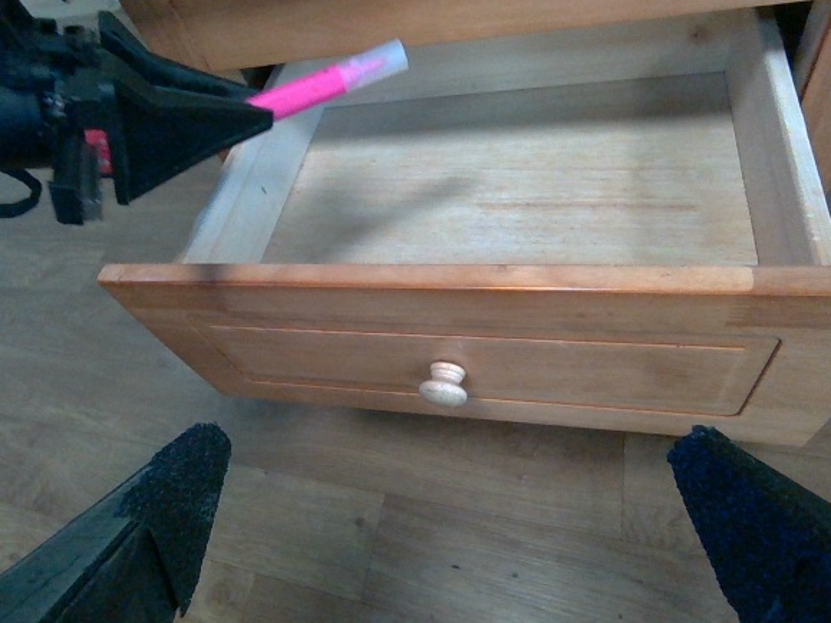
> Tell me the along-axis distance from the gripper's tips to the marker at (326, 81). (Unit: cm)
23.3 centimetres.
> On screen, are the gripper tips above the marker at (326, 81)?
No.
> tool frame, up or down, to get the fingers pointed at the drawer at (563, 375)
Down.
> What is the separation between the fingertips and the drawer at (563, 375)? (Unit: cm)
21.0 centimetres.
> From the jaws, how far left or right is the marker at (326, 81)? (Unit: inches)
Left: 1.6 inches.
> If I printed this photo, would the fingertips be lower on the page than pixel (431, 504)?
No.
